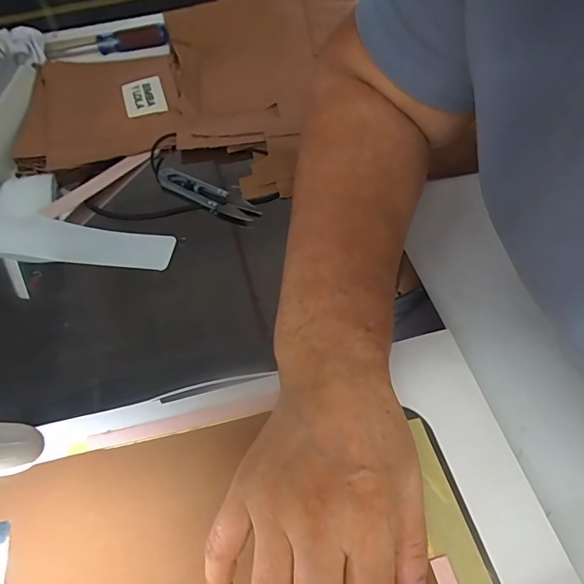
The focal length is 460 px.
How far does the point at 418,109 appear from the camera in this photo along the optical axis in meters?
0.293

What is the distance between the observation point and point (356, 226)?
10.84 inches

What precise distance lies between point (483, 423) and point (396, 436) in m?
0.089

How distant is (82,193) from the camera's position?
0.414 metres

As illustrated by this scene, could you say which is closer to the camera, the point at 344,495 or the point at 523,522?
the point at 344,495

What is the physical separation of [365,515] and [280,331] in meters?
0.107

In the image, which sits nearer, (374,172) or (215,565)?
(215,565)

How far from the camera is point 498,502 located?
10.53 inches

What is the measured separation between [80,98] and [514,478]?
54.3 cm

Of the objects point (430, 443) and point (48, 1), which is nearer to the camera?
point (430, 443)

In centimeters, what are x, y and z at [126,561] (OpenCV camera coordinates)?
(-9.1, 14.9, 25.5)

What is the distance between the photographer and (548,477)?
0.951ft

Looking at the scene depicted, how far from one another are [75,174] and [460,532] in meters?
0.427

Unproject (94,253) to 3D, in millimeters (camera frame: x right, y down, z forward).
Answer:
(-162, -31, 380)

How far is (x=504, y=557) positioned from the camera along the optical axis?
25.2cm

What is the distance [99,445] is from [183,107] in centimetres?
34.8

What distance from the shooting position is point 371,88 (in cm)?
29.6

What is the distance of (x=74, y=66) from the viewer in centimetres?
55.6

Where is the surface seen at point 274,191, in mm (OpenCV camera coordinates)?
(-15, -90, 413)

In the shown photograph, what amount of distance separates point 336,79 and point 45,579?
34.2 centimetres

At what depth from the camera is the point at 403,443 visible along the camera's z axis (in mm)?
235

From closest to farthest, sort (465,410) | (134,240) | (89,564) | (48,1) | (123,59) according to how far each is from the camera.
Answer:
(89,564)
(465,410)
(134,240)
(123,59)
(48,1)

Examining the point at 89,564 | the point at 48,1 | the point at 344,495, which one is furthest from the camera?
the point at 48,1
